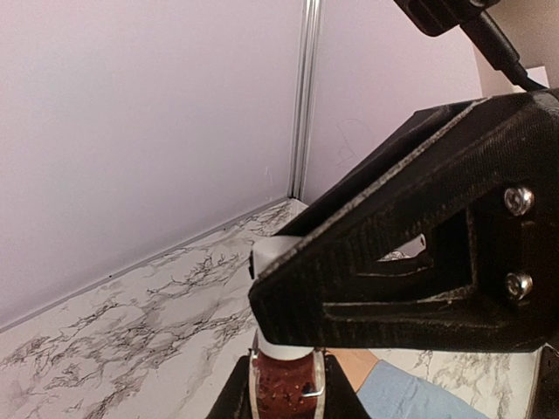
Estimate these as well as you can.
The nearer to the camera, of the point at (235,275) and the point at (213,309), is the point at (213,309).
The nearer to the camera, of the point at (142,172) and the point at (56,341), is the point at (56,341).
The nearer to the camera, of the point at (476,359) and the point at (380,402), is the point at (380,402).
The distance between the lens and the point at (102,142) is 421mm.
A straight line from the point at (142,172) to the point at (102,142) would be 101mm long.
